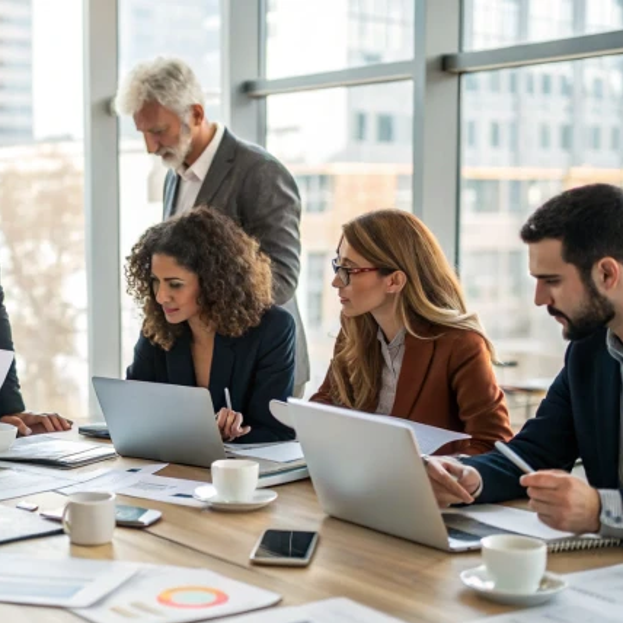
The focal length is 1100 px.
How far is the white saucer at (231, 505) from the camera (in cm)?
199.8
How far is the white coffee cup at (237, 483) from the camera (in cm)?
198.0
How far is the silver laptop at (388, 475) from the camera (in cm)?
177.1
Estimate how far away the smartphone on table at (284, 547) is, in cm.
170.4
